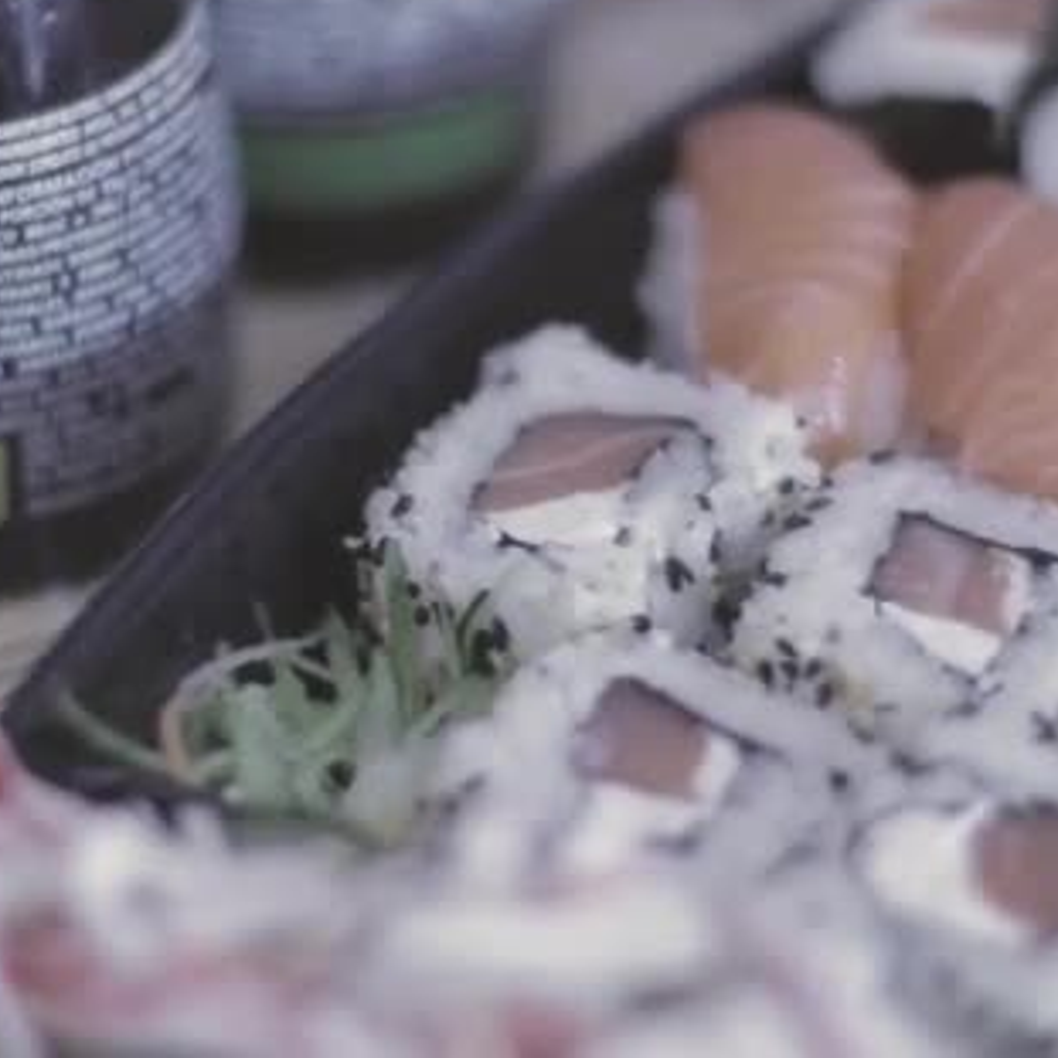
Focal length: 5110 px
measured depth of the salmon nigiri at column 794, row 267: 56.8 cm.
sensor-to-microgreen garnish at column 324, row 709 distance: 53.0 cm.
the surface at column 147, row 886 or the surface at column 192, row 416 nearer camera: The surface at column 147, row 886.
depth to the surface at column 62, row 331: 55.6 cm.
